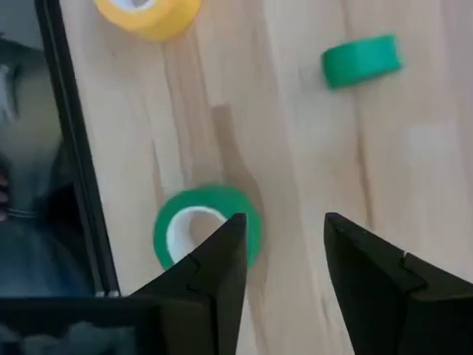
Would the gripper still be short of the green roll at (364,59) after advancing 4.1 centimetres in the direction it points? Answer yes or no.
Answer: Yes
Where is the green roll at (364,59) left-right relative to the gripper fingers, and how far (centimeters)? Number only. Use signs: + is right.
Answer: 3.8
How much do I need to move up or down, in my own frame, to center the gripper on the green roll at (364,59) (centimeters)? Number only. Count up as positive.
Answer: 5.4
